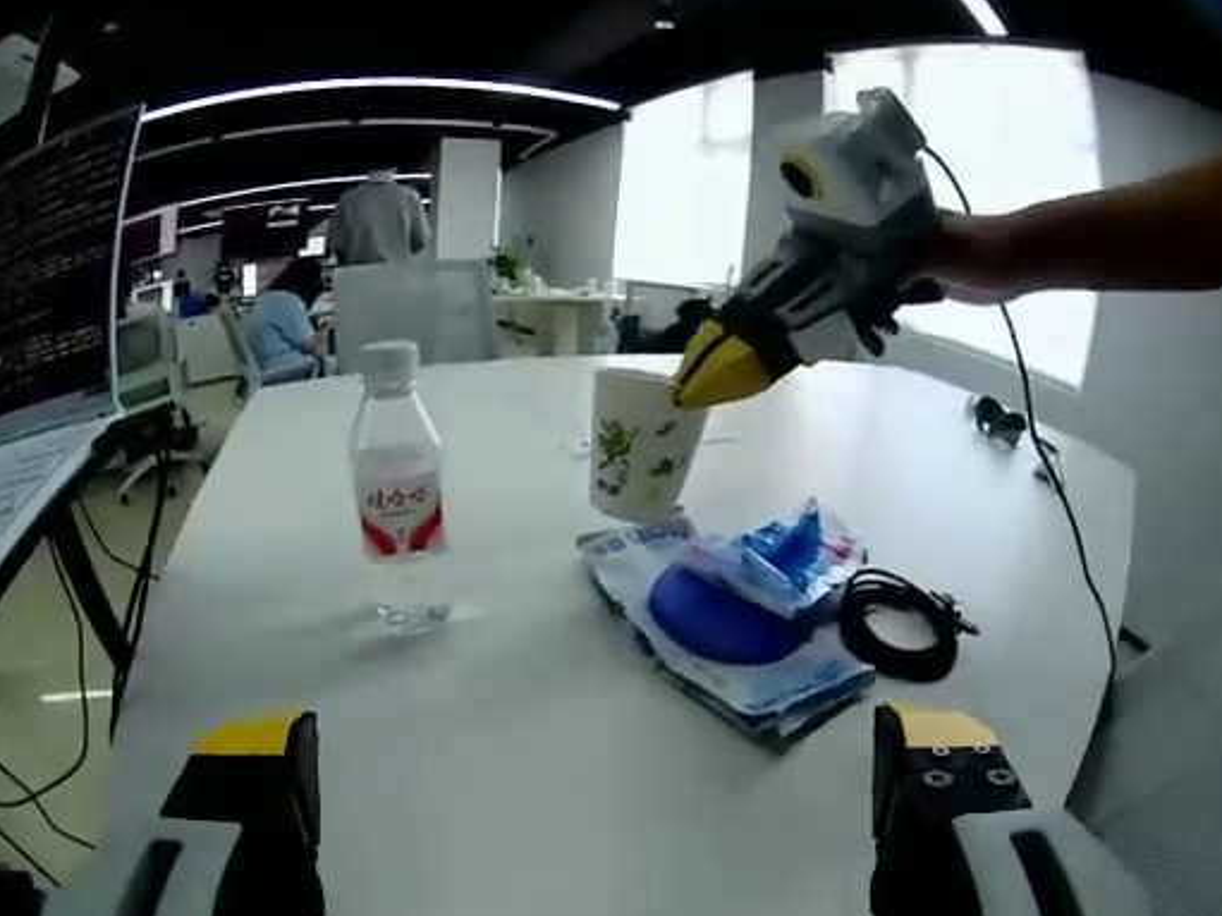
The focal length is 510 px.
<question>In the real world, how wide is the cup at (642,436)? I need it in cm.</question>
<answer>5.8 centimetres</answer>
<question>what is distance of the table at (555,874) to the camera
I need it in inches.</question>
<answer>6.8 inches</answer>
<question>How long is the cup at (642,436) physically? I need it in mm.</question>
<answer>87 millimetres</answer>
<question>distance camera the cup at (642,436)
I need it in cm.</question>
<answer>26.8 centimetres</answer>
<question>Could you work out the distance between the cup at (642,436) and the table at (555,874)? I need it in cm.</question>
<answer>21.9 centimetres</answer>
